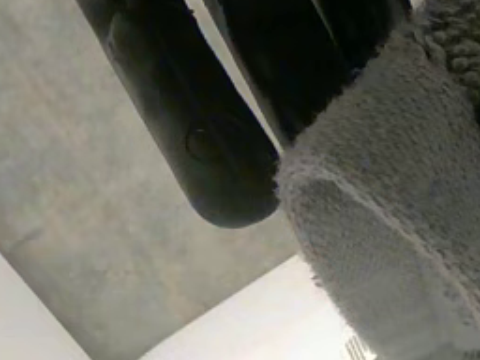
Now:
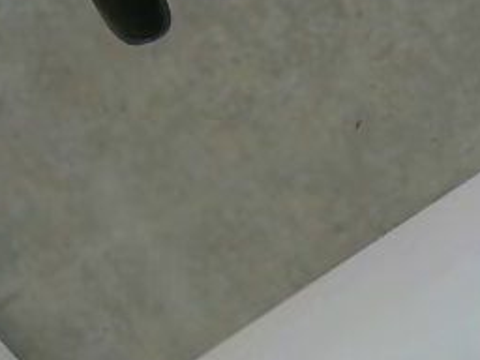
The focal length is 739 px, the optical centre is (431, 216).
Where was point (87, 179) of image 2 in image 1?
[109, 111]
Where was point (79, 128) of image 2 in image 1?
[102, 58]
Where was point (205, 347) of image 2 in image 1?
[229, 291]
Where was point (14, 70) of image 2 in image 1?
out of view
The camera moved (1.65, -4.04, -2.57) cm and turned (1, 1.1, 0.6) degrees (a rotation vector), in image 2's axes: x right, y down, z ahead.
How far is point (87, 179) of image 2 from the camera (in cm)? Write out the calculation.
In image 1: (109, 111)
Lens distortion: small
Without the rotation = (109, 111) rotated by (-1, -1.1, -0.6) degrees = (92, 127)
Shift in y = 127 - 179 = -52 px
Pixels from centre = 127 - 216 = -89 px
Depth = (focal length * move down - pixels from centre * move ahead) / shift = (739 * (-4.04) - (-89) * (-2.57)) / (-52) = (-2985.56 - 228.73) / (-52) = -3214.29 / (-52) = 61.8 cm
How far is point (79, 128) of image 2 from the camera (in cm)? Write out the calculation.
In image 1: (102, 58)
Lens distortion: small
Without the rotation = (102, 58) rotated by (-1, -1.1, -0.6) degrees = (84, 74)
Shift in y = 74 - 128 = -54 px
Pixels from centre = 74 - 216 = -142 px
Depth = (focal length * move down - pixels from centre * move ahead) / shift = (739 * (-4.04) - (-142) * (-2.57)) / (-54) = (-2985.56 - 364.94) / (-54) = -3350.5 / (-54) = 62.0 cm
